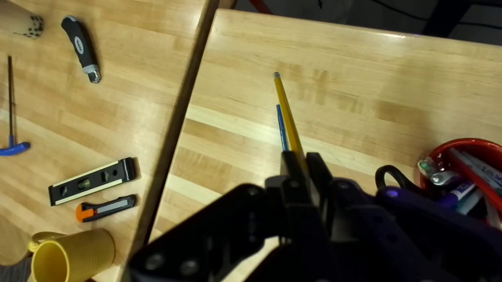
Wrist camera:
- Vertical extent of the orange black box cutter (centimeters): 1.8
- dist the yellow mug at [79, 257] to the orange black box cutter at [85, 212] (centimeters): 10.3
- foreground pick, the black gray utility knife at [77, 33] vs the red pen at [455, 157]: red pen
